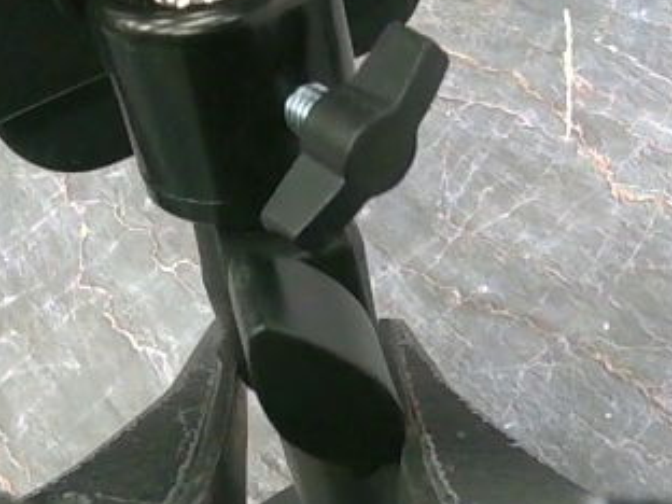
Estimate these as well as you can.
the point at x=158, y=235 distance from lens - 30.7 centimeters
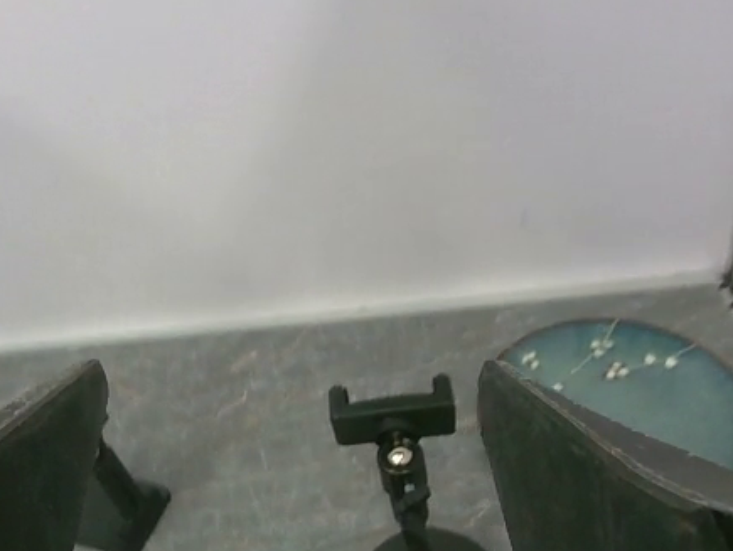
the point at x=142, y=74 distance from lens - 61.5 centimeters
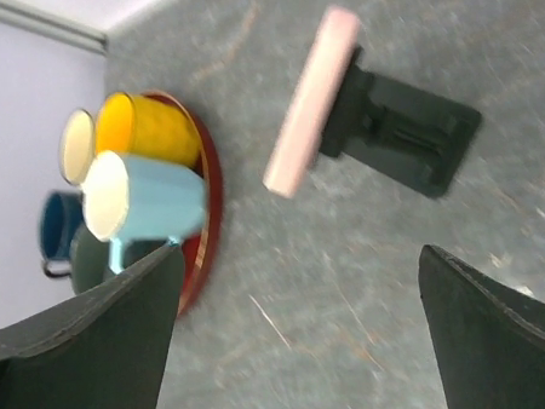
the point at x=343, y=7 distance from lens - 41.5 centimeters
